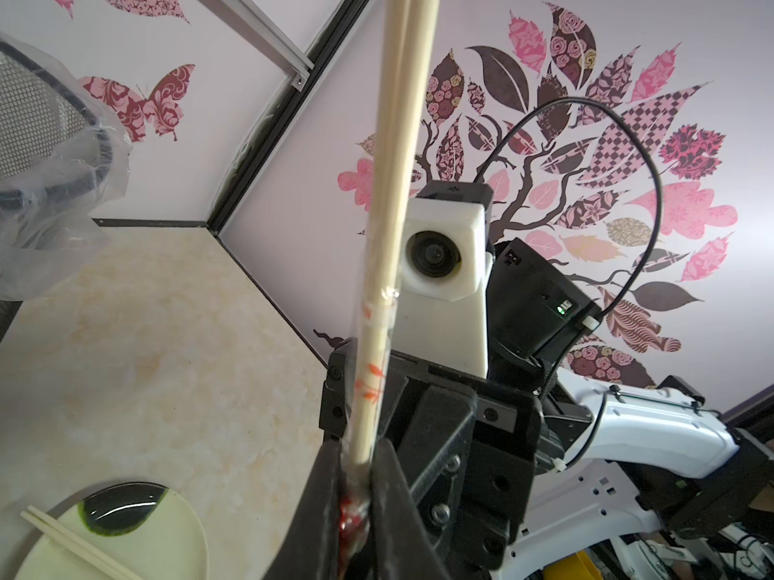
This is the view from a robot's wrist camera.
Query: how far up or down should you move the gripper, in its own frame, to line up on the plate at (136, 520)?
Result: down 26.4 centimetres
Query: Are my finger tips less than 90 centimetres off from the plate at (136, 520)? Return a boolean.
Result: true
